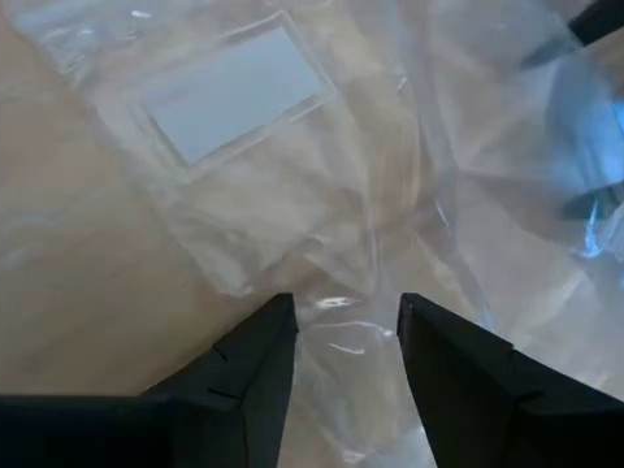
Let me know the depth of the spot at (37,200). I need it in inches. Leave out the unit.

3.2

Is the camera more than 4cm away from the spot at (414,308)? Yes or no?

Yes.

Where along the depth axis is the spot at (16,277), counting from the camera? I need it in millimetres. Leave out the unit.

78

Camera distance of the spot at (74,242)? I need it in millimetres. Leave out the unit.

84

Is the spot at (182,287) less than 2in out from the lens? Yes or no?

No.

